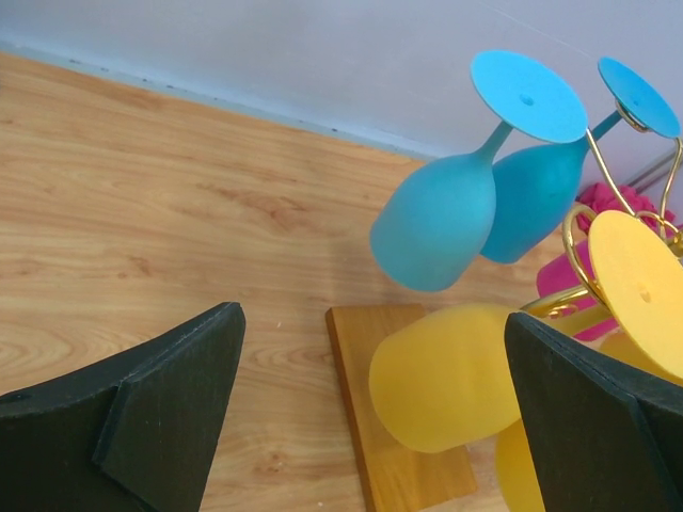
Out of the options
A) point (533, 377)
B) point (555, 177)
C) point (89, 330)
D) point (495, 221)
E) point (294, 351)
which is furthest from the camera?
point (294, 351)

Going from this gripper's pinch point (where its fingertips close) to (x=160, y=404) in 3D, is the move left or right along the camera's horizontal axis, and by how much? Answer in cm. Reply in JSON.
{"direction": "left", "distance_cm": 4.7}

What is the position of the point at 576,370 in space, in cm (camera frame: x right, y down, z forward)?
(5.0, 2.4, 9.3)

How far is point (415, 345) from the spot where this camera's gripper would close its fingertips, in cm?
12.4

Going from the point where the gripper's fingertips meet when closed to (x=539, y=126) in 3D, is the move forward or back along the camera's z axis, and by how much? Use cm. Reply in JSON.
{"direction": "forward", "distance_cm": 8.7}

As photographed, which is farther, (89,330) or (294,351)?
(294,351)

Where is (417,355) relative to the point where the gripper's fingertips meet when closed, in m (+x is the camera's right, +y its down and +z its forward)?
(0.034, 0.037, 0.111)

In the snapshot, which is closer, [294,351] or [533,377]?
[533,377]

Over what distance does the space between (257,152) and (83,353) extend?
308 mm

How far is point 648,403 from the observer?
0.071 m

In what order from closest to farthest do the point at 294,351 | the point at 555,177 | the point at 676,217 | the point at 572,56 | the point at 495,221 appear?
the point at 555,177
the point at 495,221
the point at 294,351
the point at 572,56
the point at 676,217

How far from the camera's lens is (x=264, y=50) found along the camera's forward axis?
1.885 feet

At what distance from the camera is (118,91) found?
0.549 metres

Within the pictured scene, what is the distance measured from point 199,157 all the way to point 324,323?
0.799 feet

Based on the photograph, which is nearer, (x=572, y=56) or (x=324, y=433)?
(x=324, y=433)

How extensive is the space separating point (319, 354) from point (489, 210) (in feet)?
0.831

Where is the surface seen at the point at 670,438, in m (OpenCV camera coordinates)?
(0.048, 0.027, 0.063)

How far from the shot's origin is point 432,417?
0.831ft

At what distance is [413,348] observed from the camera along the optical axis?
0.265 metres

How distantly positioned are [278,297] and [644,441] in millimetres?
446

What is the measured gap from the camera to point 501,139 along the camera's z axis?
27.1 cm

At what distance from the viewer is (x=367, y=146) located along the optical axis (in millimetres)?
688

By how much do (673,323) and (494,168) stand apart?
0.234 meters

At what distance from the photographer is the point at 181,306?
0.451m

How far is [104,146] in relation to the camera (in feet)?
1.656

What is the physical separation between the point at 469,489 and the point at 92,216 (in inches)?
18.11

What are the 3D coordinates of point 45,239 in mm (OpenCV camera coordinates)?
(-266, -15, 432)
